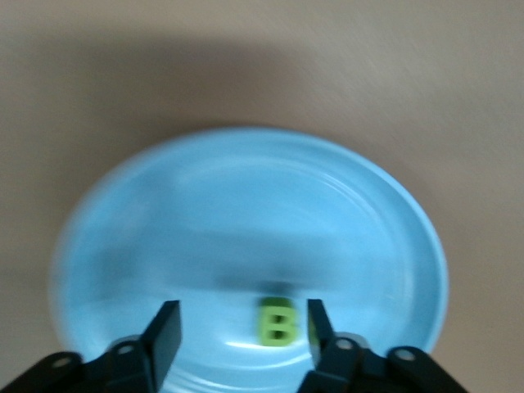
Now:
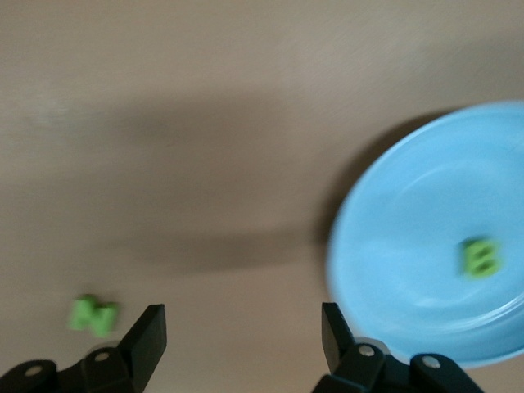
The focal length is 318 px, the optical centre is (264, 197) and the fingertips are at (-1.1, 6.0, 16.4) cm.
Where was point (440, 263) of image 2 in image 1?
[227, 315]
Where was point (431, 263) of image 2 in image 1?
[214, 312]
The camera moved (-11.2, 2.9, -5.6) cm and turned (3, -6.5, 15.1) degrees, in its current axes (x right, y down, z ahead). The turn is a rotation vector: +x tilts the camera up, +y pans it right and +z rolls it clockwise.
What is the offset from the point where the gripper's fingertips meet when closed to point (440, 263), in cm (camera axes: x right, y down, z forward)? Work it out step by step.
In image 1: (227, 315)
Lens distortion: small
Corrected for the turn = (227, 315) rotated by (-3, 6.5, -15.1) degrees = (297, 335)
Disparity in x = 297 − 440 = -143 px
Pixels from centre = 297 − 264 = 33 px
Depth = (focal length × move right − pixels from centre × move ahead) ÷ disparity = (318 × (-11.2) − 33 × (-5.6)) ÷ (-143) = (-3561.6 − (-184.8)) ÷ (-143) = -3376.8 ÷ (-143) = 23.6 cm
Right of the camera = (x − centre x) × depth ÷ focal length = (440 − 264) × 23.6 ÷ 318 = 13.1 cm
Down from the camera = (y − centre y) × depth ÷ focal length = (263 − 197) × 23.6 ÷ 318 = 4.9 cm
From the fingertips = (right, down, depth) − fingertips = (13.1, 4.9, 23.6) − (-1.1, 6.0, 16.4) = (14.2, -1.1, 7.2) cm
Is that point where the fingertips would close? no
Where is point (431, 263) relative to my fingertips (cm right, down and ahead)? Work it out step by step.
In image 1: (214, 312)
Lens distortion: small
Corrected for the turn = (214, 312) rotated by (-3, 6.5, -15.1) degrees = (284, 335)
Disparity in x = 284 − 431 = -147 px
Pixels from centre = 284 − 264 = 20 px
Depth = (focal length × move right − pixels from centre × move ahead) ÷ disparity = (318 × (-11.2) − 20 × (-5.6)) ÷ (-147) = (-3561.6 − (-112)) ÷ (-147) = -3449.6 ÷ (-147) = 23.5 cm
Right of the camera ≈ 12.5 cm
Down from the camera ≈ 4.9 cm
From the fingertips = (right, down, depth) − fingertips = (12.5, 4.9, 23.5) − (-1.1, 6.0, 16.4) = (13.6, -1.1, 7.1) cm
Is that point where the fingertips would close? no
